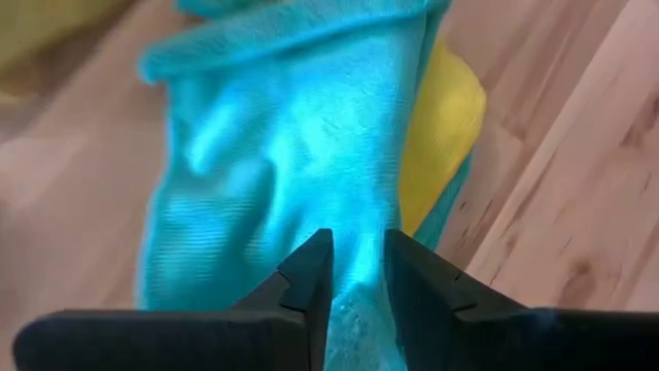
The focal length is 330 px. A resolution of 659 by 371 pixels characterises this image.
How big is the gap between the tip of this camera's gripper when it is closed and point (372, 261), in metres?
0.032

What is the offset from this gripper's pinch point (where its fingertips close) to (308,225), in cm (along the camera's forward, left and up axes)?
(3.6, 2.0, 0.3)

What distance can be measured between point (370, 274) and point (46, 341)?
0.115 meters

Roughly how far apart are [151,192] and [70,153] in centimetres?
5.1

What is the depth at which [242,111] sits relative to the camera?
17.0 centimetres

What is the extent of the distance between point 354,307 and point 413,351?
5.7cm

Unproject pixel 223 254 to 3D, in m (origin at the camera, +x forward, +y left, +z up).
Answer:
(0.146, 0.047, -0.029)

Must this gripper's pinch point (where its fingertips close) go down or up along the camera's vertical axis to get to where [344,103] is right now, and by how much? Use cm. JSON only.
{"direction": "up", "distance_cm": 5.9}

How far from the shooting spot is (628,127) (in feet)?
0.706

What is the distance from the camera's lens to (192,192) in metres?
0.155

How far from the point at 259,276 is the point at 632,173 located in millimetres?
239

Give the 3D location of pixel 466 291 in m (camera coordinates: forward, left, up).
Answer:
(0.065, -0.027, -0.020)

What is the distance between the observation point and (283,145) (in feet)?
0.540

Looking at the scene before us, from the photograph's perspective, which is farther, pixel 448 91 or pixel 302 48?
pixel 448 91

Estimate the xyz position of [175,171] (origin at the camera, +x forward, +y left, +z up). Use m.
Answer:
(0.166, 0.078, 0.009)

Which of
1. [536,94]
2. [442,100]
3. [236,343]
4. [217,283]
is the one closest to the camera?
[236,343]

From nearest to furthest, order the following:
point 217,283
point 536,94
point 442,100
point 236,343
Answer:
point 236,343 → point 217,283 → point 442,100 → point 536,94

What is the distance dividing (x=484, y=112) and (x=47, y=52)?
0.848 ft

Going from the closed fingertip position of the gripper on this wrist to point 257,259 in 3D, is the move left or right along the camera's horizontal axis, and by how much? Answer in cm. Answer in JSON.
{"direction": "left", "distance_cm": 4.3}

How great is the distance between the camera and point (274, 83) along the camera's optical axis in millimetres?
167

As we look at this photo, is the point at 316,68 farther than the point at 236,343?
Yes

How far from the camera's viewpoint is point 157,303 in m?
0.137

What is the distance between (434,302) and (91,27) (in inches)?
9.19

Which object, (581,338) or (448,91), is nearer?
(581,338)

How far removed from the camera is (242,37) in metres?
0.159

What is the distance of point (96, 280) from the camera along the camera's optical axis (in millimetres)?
179

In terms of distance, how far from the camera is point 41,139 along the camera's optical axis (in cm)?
18.5
